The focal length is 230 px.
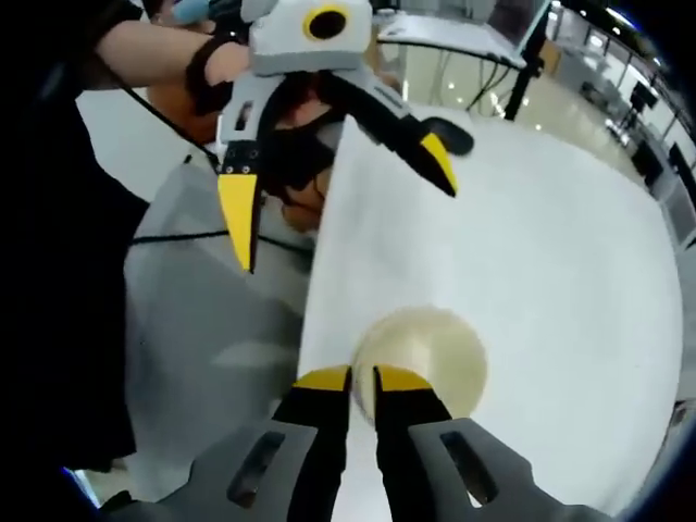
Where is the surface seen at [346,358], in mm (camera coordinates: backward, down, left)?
(-222, 95, 14)

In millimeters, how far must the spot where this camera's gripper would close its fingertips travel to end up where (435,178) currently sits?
128

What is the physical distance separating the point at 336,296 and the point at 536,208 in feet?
1.031

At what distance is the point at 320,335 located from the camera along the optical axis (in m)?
0.232

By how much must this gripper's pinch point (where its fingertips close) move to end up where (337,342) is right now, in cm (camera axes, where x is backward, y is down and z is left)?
(-10.1, 2.4, 3.4)

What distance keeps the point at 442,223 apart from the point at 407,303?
108mm

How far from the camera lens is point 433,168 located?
0.147 meters

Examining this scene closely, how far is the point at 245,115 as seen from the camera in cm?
10.1

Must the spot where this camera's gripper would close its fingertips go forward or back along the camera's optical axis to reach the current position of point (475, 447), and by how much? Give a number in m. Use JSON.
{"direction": "back", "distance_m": 0.084}

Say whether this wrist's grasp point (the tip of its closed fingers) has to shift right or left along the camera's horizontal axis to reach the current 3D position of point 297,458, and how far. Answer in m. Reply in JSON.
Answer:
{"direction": "left", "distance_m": 0.029}

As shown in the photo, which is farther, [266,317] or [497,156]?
[497,156]

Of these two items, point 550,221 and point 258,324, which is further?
point 550,221

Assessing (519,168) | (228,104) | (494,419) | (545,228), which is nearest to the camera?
(228,104)

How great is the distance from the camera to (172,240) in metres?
0.149

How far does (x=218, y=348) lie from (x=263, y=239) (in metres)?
0.123

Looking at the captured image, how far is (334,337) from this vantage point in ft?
0.755

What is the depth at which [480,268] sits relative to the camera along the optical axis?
243mm

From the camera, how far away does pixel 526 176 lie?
28.6 cm

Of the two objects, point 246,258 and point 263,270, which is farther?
point 263,270

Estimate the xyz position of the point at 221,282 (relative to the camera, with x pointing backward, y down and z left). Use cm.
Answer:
(-19.2, 1.6, 13.2)

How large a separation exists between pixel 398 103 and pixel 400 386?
0.177m

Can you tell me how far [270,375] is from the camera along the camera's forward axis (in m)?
0.223

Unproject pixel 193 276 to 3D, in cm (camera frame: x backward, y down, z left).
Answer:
(-16.7, 1.0, 14.8)

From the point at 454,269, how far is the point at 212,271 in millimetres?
250

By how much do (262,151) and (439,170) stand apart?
0.115m

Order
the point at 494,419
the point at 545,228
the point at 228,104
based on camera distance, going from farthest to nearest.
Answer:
1. the point at 545,228
2. the point at 494,419
3. the point at 228,104

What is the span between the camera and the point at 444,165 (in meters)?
0.144
